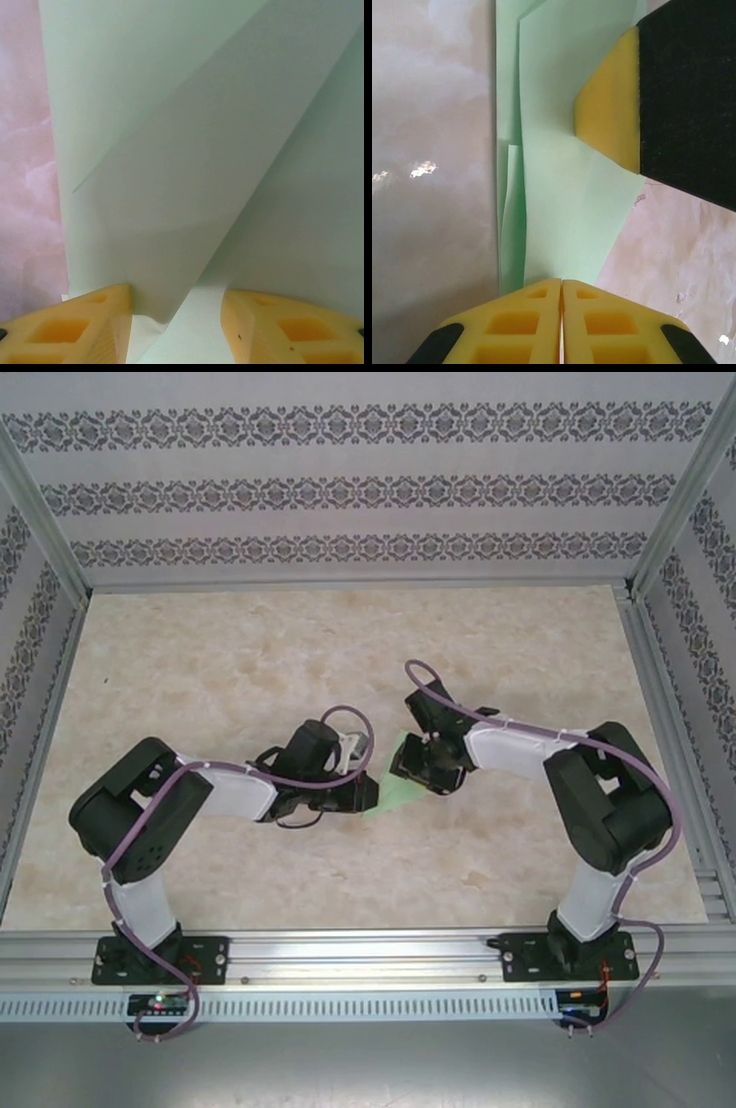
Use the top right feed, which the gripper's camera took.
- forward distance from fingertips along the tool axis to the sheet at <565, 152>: 1.5in
